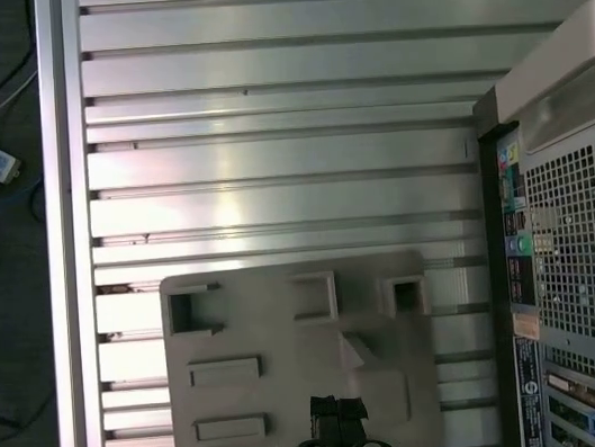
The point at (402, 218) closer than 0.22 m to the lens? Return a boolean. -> false
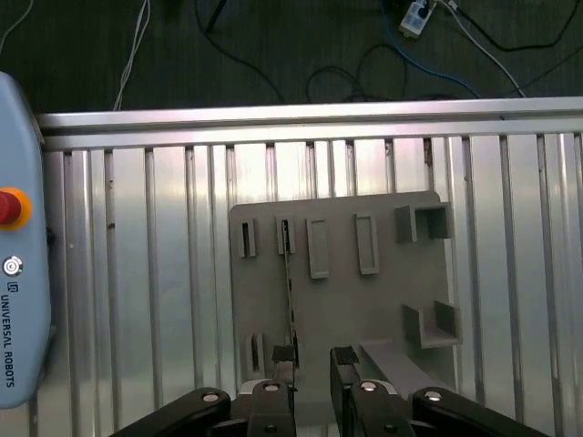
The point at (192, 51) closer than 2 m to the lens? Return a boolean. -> true
